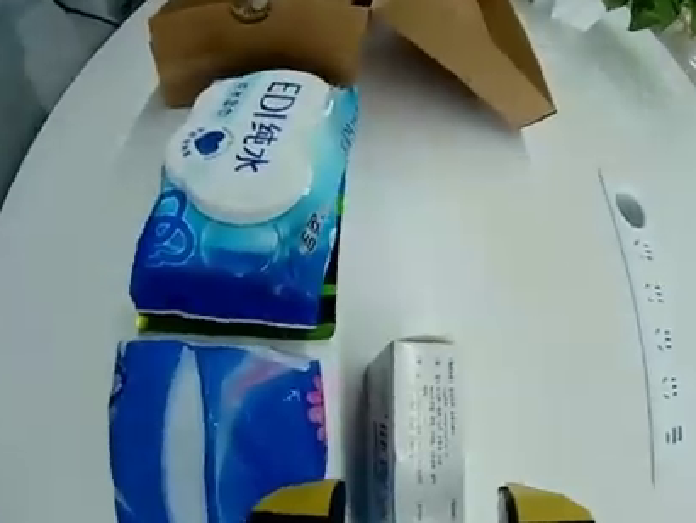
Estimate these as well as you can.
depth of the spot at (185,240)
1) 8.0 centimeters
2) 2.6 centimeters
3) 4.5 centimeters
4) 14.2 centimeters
4
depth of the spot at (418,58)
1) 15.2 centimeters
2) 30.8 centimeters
2
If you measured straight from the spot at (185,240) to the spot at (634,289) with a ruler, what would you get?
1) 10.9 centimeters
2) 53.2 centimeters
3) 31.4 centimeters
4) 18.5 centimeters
3
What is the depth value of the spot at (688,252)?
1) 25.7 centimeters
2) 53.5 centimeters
1
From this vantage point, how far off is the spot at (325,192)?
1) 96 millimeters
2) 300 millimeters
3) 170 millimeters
3
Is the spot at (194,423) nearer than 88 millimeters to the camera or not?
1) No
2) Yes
1
